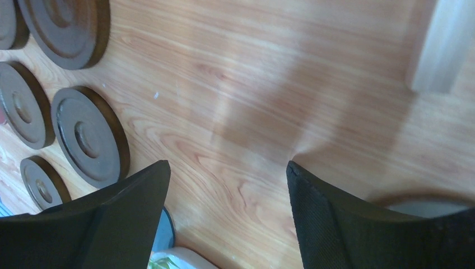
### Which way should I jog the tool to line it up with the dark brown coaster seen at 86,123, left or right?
left

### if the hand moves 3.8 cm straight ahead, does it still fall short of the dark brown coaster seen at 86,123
yes

